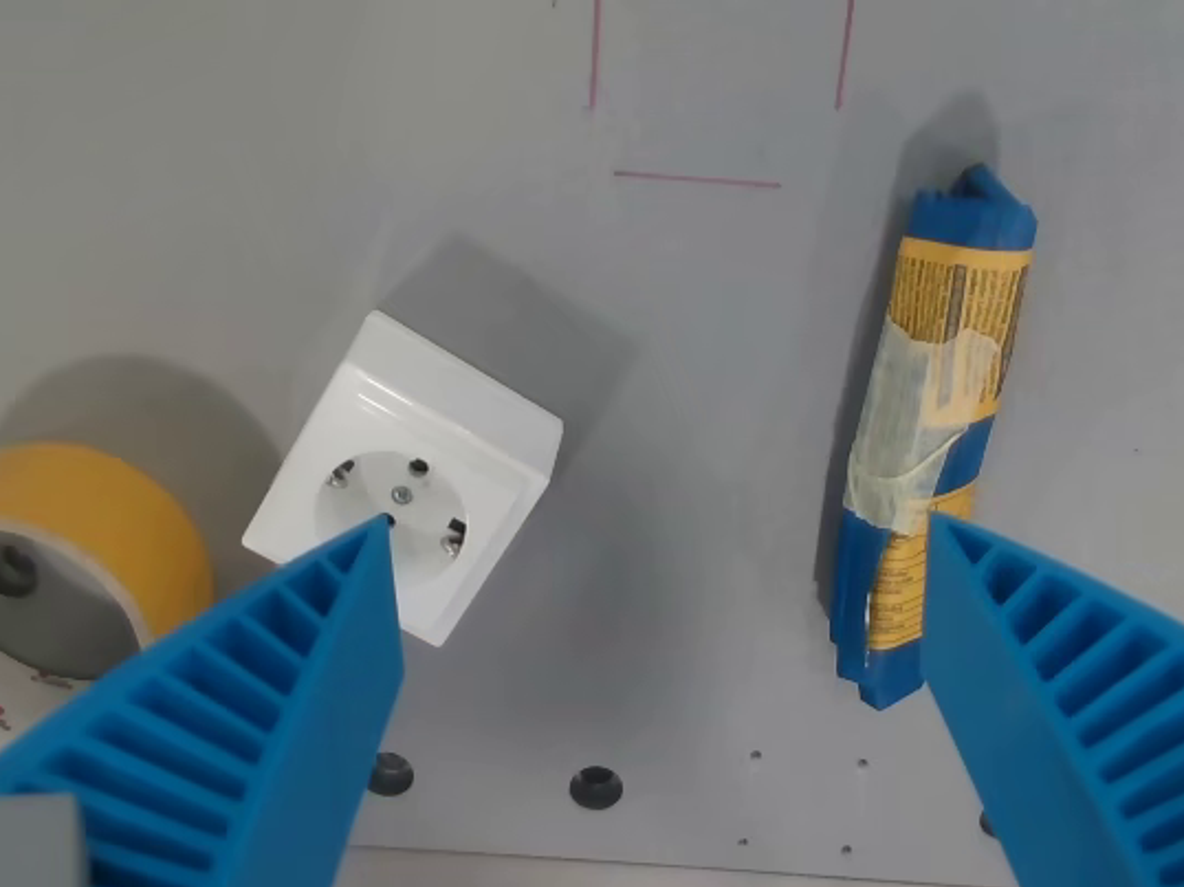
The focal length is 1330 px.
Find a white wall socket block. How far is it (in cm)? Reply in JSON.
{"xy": [403, 474], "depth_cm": 36.1}
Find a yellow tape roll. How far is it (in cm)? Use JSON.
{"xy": [67, 551], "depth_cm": 35.4}
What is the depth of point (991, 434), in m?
0.396
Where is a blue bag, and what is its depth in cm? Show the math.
Pixel: (936, 417)
Edges: (850, 681), (982, 163)
Size in the image = √((982 - 850)² + (681 - 163)²) = 535 px
True size ≈ 15.1 cm
Depth = focal length · true size / size in the image = 1330 · 15.1 / 535 = 37.5 cm
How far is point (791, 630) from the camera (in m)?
0.425
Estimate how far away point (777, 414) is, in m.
0.393
